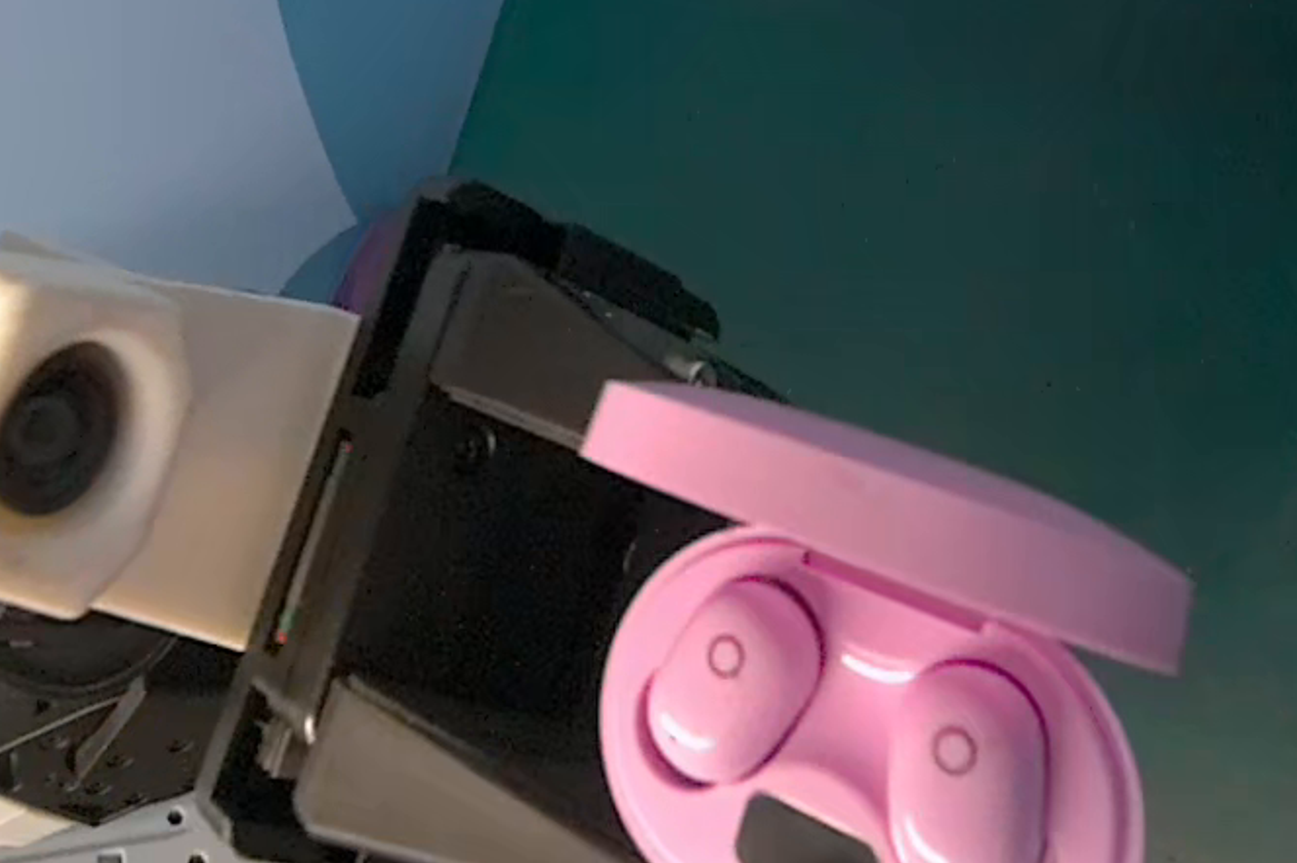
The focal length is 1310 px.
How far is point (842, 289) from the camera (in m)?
0.55
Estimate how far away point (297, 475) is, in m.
0.20
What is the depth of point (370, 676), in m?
0.18
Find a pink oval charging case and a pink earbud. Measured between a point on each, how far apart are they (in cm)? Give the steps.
Pink oval charging case: pixel (940, 569), depth ≈ 10.8 cm
Pink earbud: pixel (731, 692), depth ≈ 13.7 cm
Difference across the image ≈ 2.2 cm
Depth difference = 13.7 - 10.8 = 2.9 cm
Total distance = √(difference across the image² + depth difference²) = √(2.2² + 2.9²) = 3.6 cm
